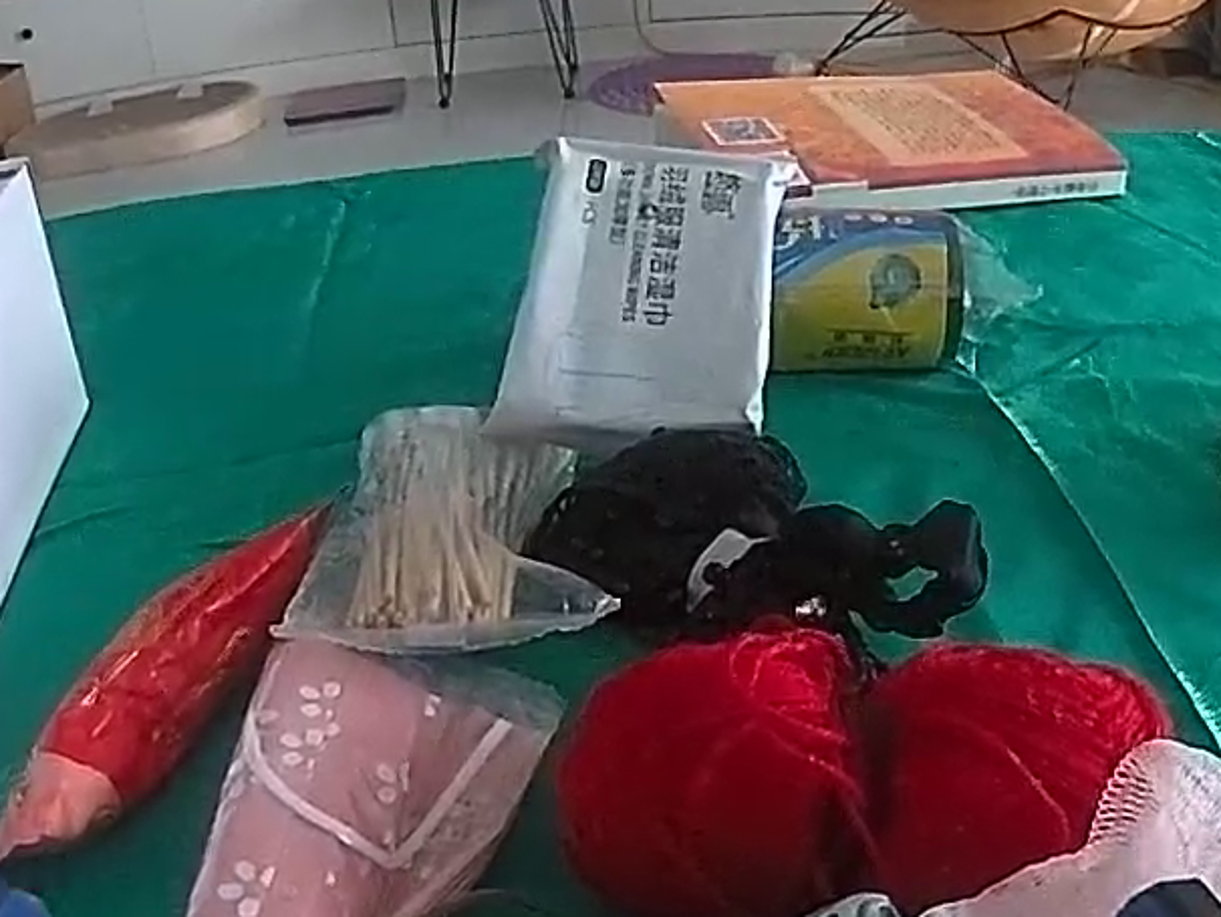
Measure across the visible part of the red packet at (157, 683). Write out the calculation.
Physical size ≈ 3.0 cm
Endpoints: (109, 642), (206, 724)
Size in the image = sqrt((206 - 109)^2 + (724 - 642)^2) = 127 px
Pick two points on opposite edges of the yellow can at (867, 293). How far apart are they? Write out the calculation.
Physical size ≈ 4.9 cm
Endpoints: (867, 226), (867, 373)
Size in the image = 373 - 226 = 147 px
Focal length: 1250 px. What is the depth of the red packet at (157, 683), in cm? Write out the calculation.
Depth = focal length * physical size / size in the image = 1250 * 3.0 / 127 = 29.5 cm
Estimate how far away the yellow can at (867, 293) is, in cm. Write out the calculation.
Depth = focal length * physical size / size in the image = 1250 * 4.9 / 147 = 41.7 cm
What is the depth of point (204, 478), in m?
0.398
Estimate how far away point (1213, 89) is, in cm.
238.1
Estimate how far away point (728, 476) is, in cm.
30.3
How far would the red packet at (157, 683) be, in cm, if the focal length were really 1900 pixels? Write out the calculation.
Depth = focal length * physical size / size in the image = 1900 * 3.0 / 127 = 44.9 cm
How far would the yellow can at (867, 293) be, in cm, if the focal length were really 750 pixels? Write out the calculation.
Depth = focal length * physical size / size in the image = 750 * 4.9 / 147 = 25.0 cm
